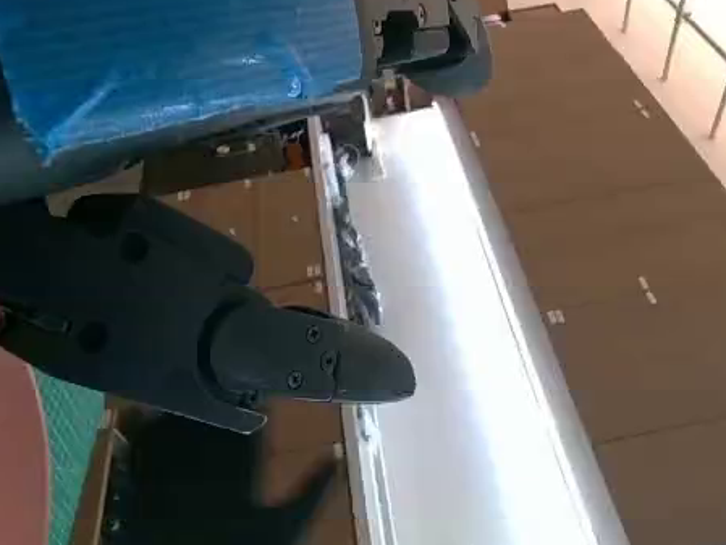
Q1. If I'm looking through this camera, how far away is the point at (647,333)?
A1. 205.3 centimeters

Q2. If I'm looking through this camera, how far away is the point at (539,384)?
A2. 206.1 centimeters

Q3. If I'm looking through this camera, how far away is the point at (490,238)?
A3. 249.2 centimeters

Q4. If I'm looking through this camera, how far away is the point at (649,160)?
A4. 254.2 centimeters

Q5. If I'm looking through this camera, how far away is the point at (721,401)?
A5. 187.0 centimeters

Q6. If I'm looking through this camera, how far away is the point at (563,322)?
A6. 214.5 centimeters

